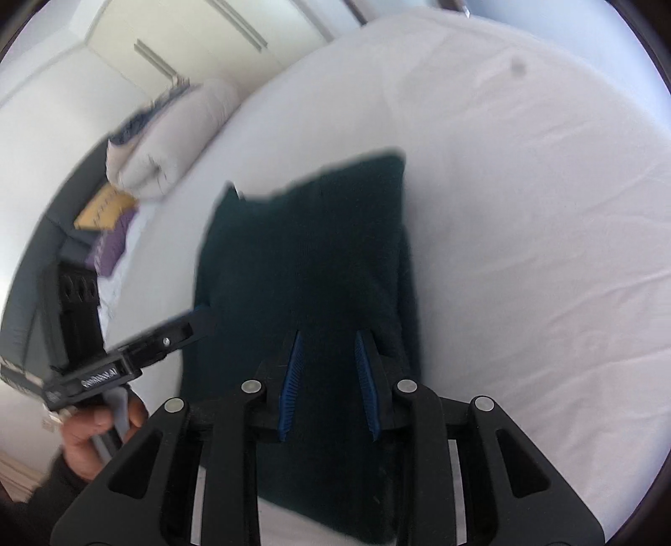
Q: is the rolled white duvet at (168, 139) more distant from the lens than the white bed sheet at (524, 252)
(yes/no)
A: Yes.
Q: is the surface at (438, 319) more distant from the lens than the surface at (349, 61)
(yes/no)
A: No.
Q: is the surface at (448, 285) more distant from the lens than the surface at (536, 338)
(yes/no)
A: Yes.
Q: is the surface at (167, 101) more distant from the lens than the surface at (542, 347)
(yes/no)
A: Yes.
Q: How far from the camera would you say the surface at (465, 173) is?
A: 21.7 centimetres.
